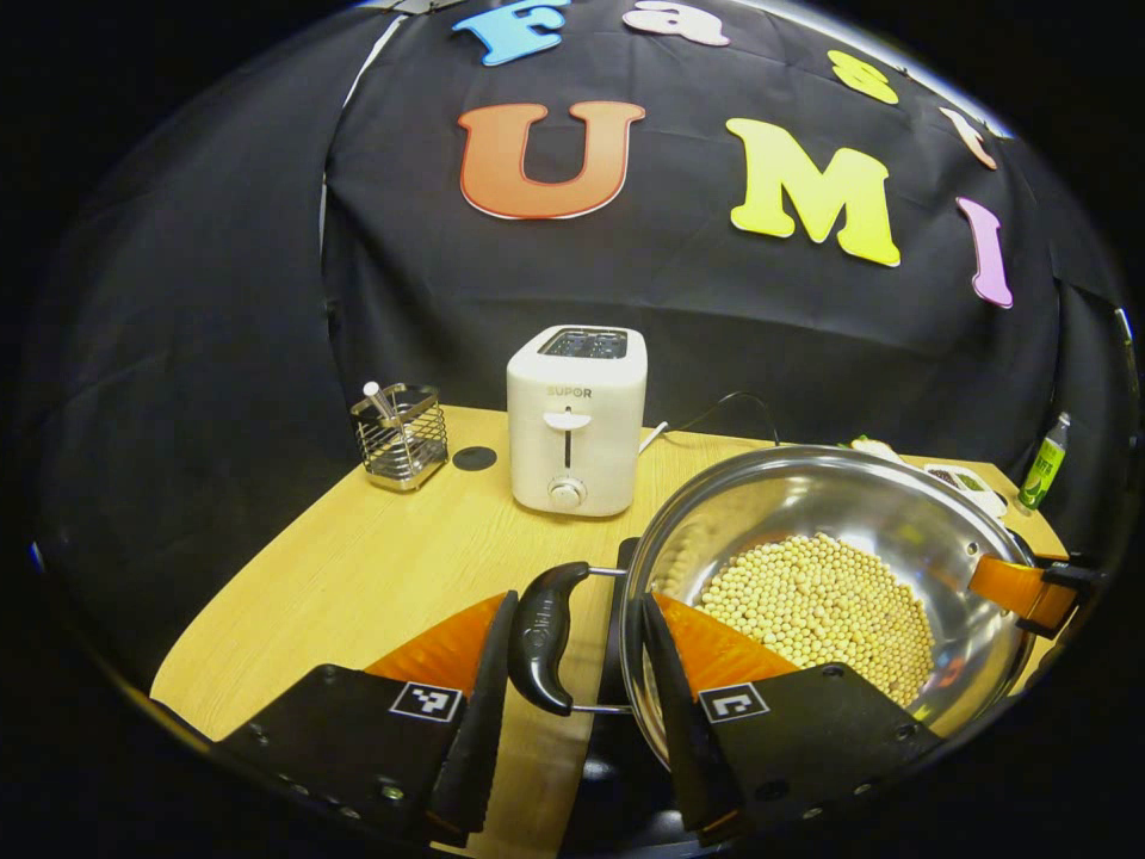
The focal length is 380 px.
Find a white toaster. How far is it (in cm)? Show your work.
Location: (580, 365)
Edge pixels: (508, 414), (640, 424)
Size in pixels = √((640 - 508)² + (424 - 414)²) = 132 px
True size ≈ 10.7 cm
Distance = focal length × true size / size in pixels = 380 × 10.7 / 132 = 30.8 cm
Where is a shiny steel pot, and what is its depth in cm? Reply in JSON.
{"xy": [777, 493], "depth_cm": 21.5}
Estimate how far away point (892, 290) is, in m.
0.466
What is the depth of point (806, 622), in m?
0.157
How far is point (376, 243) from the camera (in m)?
0.472
